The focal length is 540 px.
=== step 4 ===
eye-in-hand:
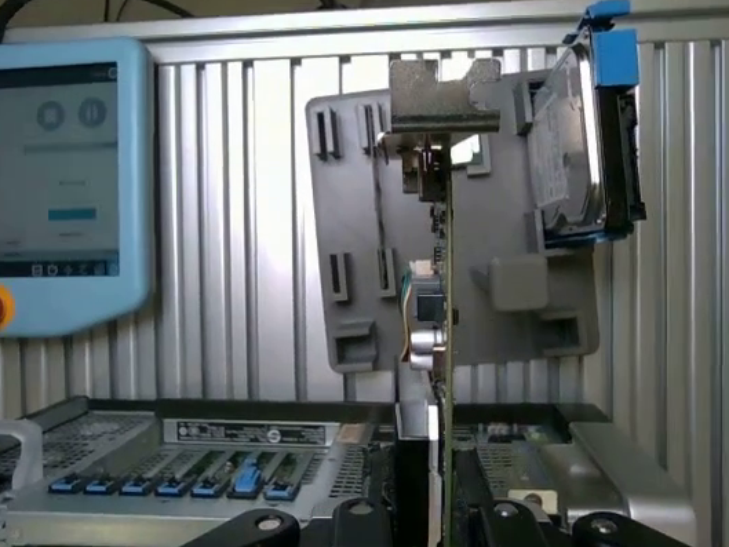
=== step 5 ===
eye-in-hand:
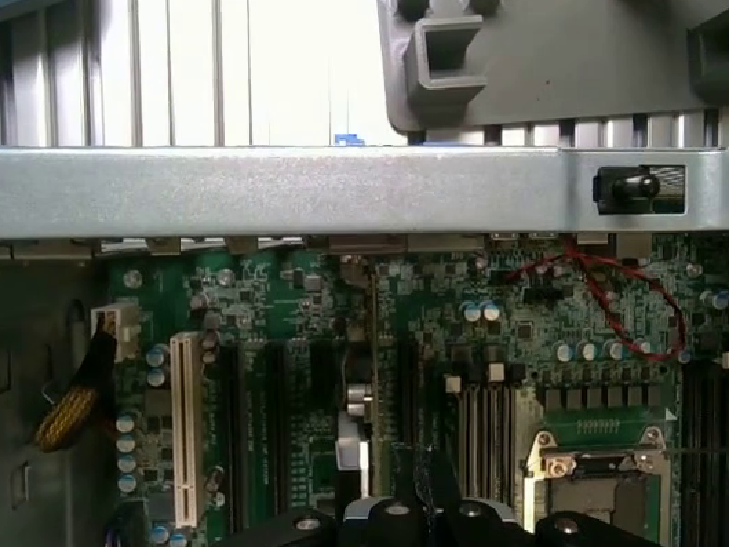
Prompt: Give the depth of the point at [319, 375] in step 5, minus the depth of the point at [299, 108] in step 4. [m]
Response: -0.178 m

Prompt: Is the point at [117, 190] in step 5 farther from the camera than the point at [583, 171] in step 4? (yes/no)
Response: no

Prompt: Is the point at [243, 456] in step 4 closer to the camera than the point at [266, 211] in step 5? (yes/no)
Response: no

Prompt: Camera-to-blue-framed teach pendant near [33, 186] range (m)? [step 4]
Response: roughly 0.425 m

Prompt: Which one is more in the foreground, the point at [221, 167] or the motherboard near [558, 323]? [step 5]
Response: the point at [221, 167]

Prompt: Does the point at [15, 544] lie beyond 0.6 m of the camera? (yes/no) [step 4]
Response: no

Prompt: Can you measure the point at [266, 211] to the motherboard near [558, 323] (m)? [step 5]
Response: roughly 0.199 m

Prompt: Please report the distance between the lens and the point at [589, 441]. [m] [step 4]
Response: roughly 0.328 m

